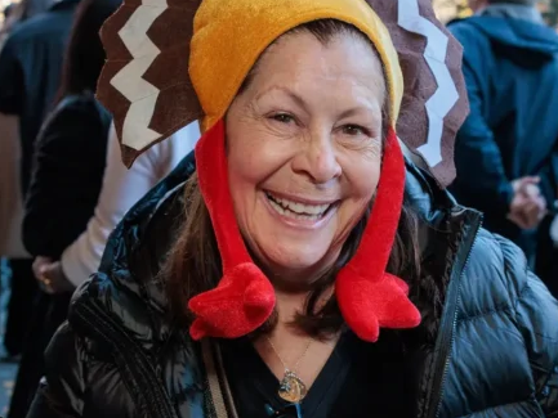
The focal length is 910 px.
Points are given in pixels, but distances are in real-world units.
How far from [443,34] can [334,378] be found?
0.64m

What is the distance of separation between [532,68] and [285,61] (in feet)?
9.16

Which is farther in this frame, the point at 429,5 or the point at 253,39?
the point at 429,5

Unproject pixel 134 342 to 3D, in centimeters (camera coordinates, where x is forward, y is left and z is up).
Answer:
(142, 22, -21)

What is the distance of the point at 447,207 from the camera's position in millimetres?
1615

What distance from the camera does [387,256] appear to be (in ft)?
4.83

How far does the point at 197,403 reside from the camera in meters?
1.41

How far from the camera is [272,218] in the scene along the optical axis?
142cm

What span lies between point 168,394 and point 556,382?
2.17 feet

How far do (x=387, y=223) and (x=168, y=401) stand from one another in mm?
439

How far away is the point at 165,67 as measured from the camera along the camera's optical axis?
5.17ft

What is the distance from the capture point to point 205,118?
1504mm

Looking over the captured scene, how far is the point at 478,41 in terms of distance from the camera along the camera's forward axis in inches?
150

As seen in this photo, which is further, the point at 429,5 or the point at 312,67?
the point at 429,5

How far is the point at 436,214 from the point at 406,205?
0.05 m

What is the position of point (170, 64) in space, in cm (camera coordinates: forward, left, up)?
(158, 19, 25)

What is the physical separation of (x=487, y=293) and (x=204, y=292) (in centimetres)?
47

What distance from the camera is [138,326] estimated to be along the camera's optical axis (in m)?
1.43

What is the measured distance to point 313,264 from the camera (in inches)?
57.2

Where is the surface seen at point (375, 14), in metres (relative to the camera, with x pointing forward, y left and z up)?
(1.47, -0.16, 0.32)
